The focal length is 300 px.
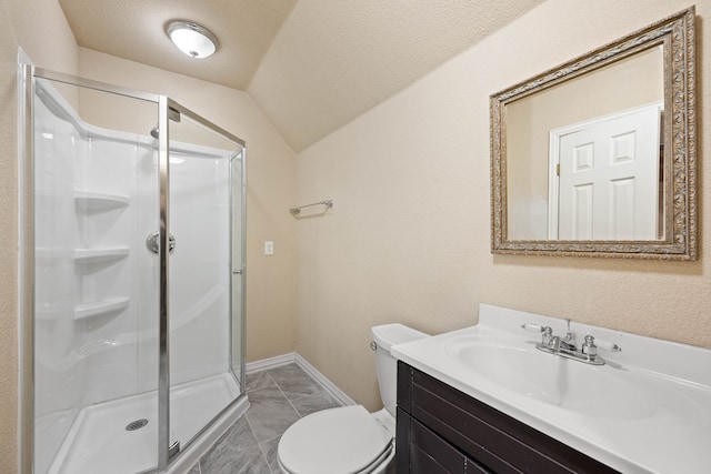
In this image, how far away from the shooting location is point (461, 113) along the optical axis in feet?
4.33

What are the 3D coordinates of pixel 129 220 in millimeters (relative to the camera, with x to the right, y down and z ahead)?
(-1503, -111, 1979)

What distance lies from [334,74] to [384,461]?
1983mm

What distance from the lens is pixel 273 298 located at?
108 inches

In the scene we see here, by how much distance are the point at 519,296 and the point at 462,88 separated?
0.91 m

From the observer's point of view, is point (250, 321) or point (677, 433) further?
point (250, 321)

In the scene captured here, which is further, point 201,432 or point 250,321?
point 250,321

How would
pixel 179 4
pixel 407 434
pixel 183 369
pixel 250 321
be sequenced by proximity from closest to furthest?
pixel 407 434 < pixel 179 4 < pixel 183 369 < pixel 250 321

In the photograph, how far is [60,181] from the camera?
154cm

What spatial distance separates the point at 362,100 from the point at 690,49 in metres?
1.40

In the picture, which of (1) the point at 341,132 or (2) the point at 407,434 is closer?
(2) the point at 407,434

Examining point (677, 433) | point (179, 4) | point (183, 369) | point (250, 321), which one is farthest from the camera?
point (250, 321)

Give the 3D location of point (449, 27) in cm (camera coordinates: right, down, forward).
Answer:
(39, -88, 125)

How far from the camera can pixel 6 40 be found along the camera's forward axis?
106 centimetres

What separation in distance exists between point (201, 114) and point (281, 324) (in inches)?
76.2

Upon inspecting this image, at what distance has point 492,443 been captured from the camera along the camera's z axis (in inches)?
27.6

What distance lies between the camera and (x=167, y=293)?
154cm

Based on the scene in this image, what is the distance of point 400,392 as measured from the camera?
0.98 meters

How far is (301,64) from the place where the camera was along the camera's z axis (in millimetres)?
1925

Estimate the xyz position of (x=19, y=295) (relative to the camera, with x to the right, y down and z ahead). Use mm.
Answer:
(-1292, 226, 1145)

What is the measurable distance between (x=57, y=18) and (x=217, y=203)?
4.14ft

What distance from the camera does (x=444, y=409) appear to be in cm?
82

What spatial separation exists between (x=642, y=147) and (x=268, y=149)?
2.54 m
